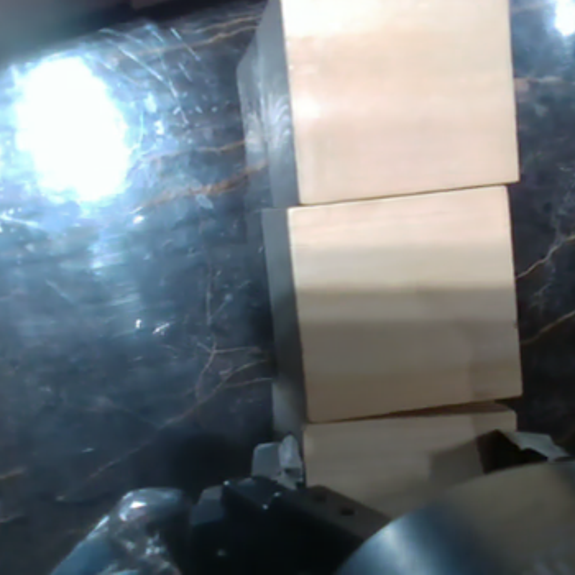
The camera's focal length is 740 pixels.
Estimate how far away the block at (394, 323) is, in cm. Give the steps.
True span ≈ 5.7 cm
Opposite edges: (382, 200), (404, 409)
Span in the image = √((404 - 382)² + (409 - 200)²) = 210 px
Depth = focal length × true span / span in the image = 740 × 5.7 / 210 = 20.1 cm
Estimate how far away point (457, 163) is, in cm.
19.8
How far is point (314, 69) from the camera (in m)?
0.191
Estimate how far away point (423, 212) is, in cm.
19.8
